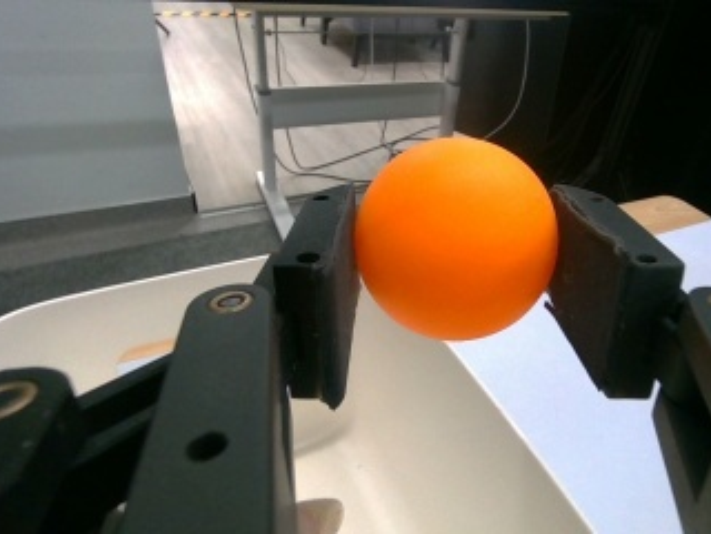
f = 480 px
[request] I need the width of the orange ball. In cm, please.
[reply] ~4.3 cm
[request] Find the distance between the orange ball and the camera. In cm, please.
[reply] ~9.7 cm
